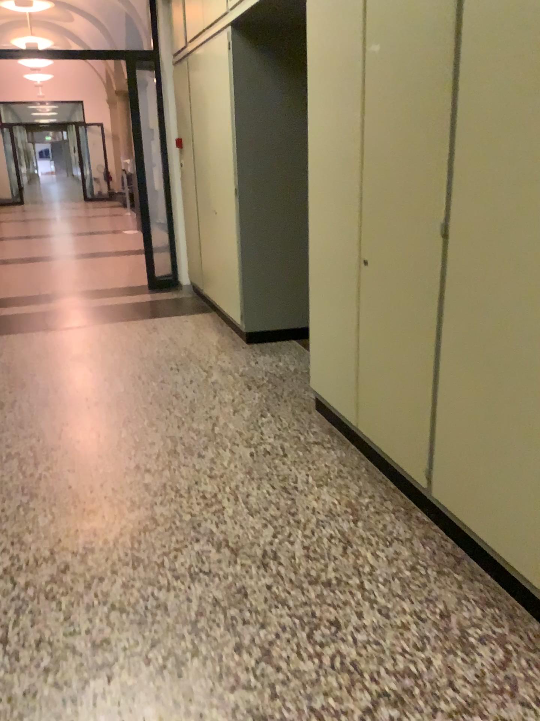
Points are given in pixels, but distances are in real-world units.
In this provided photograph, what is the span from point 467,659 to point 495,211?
4.27 feet

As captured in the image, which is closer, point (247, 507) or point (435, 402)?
point (435, 402)

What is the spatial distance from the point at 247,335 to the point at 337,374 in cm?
169

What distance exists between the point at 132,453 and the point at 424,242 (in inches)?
70.2

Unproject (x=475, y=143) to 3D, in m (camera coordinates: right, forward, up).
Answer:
(0.61, 1.79, 0.62)

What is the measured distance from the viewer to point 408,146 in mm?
2135

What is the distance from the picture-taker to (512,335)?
1.76 metres

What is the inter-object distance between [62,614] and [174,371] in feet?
7.35

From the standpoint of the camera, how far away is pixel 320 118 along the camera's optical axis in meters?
2.77

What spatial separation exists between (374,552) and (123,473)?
126cm

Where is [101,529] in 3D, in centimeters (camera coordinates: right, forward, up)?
(-68, 244, -71)

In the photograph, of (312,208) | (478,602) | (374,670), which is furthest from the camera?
(312,208)

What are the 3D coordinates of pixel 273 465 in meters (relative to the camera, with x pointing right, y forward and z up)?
(0.02, 2.89, -0.54)

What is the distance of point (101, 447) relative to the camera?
311cm

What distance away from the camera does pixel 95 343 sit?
4.68 m

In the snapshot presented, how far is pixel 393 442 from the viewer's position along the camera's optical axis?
2549mm

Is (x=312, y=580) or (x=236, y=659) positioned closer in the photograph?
(x=236, y=659)

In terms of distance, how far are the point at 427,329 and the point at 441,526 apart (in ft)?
2.51

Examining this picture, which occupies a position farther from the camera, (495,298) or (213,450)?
(213,450)

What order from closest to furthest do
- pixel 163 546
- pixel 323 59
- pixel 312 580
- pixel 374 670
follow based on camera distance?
pixel 374 670, pixel 312 580, pixel 163 546, pixel 323 59

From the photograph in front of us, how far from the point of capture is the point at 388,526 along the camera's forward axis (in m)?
2.38

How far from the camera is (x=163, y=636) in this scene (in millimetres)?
1893

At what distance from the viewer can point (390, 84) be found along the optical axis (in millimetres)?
2188
